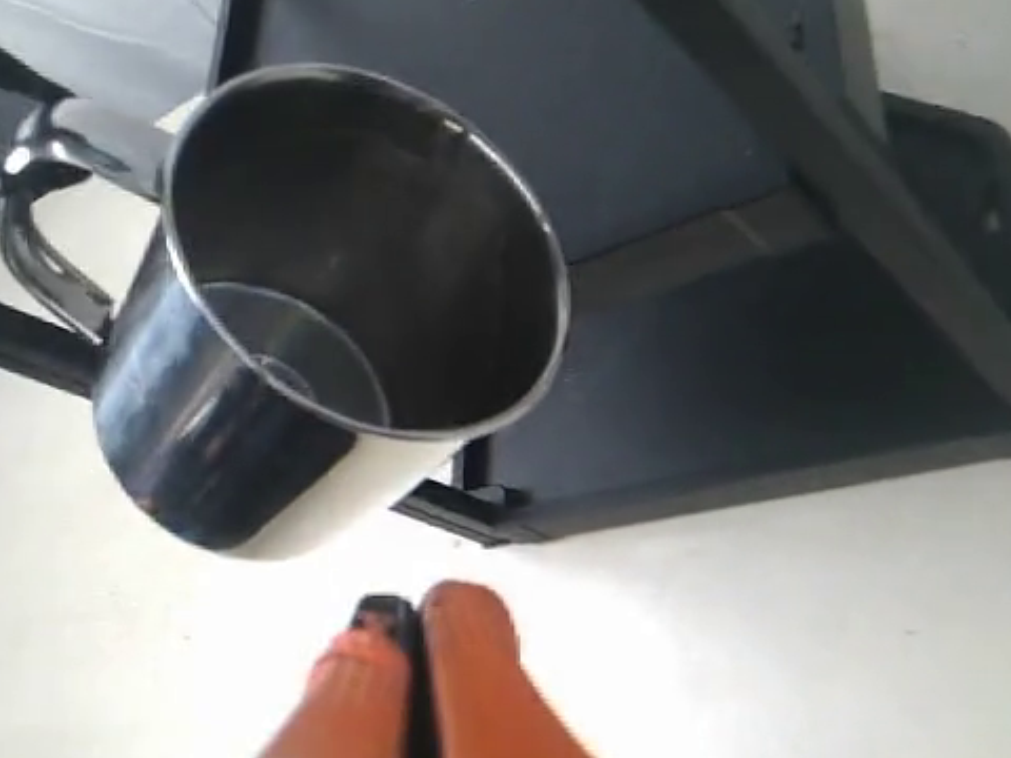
Please check if the mug's width goes beyond 5.1 cm.

Yes.

